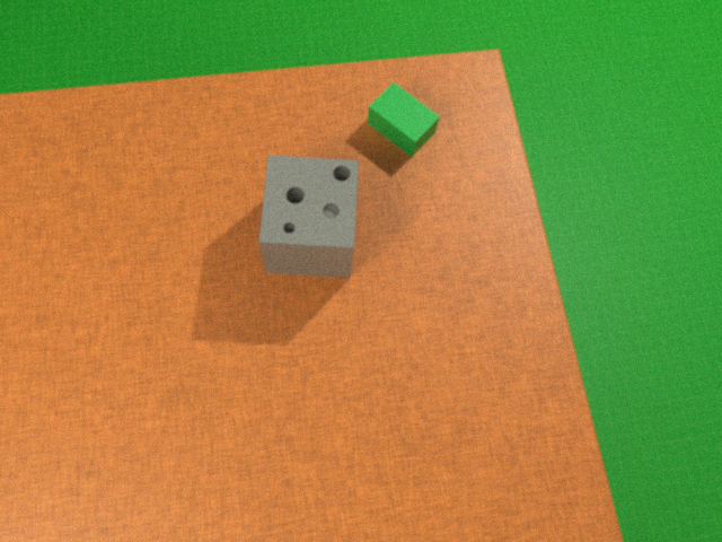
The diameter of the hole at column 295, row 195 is 1.4 cm.
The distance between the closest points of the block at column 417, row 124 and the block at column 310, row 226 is 6.4 cm.
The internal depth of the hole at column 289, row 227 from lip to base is 0.9 cm.
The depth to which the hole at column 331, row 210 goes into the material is 0.5 cm.
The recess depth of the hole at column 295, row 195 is 2.2 cm.
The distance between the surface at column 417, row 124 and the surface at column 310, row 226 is 15.0 cm.
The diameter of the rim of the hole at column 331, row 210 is 1.3 cm.
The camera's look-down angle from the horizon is 70 deg.
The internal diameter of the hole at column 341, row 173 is 1.3 cm.
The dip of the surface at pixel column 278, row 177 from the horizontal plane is 0 deg.
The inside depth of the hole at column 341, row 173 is 1.7 cm.
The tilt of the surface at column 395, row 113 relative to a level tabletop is 0 deg.
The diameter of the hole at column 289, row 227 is 0.9 cm.
